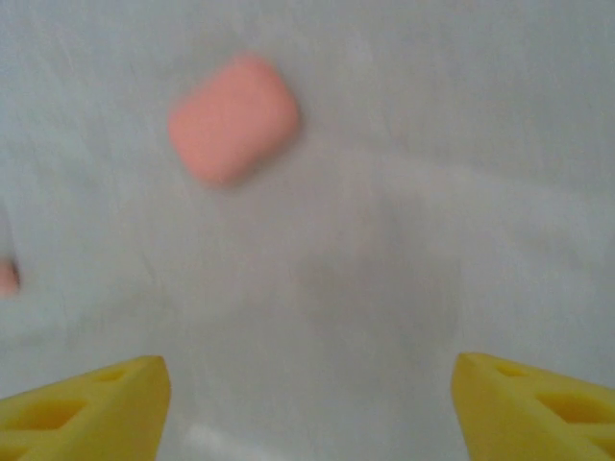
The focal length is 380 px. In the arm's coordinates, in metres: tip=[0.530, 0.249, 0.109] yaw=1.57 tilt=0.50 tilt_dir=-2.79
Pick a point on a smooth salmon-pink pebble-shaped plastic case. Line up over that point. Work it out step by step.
Smooth salmon-pink pebble-shaped plastic case: at (233, 131)
Going straight down, the gripper lands at: (342, 306)
Gap right in the image ≈ -0.046 m
Gap up in the image ≈ 0.082 m
Image right, in the arm's axes = (cos(yaw), sin(yaw)) = (cos(1.57), sin(1.57)) = (0.001, 1.000)
Image up, in the arm's axes = (-sin(yaw), cos(yaw)) = (-1.000, 0.001)
Move = gap right × image right + gap up × image up = -0.046 × (0.001, 1.000) + 0.082 × (-1.000, 0.001) = (-0.082, -0.046) m
Target = tip + move = (0.530, 0.249) + (-0.082, -0.046) = (0.448, 0.203) m
Length of the move = √((-0.082)² + (-0.046)²) = 0.094 m
Lined up before the move (within 0.02 m)? 0.094 ≥ 0.02, so no
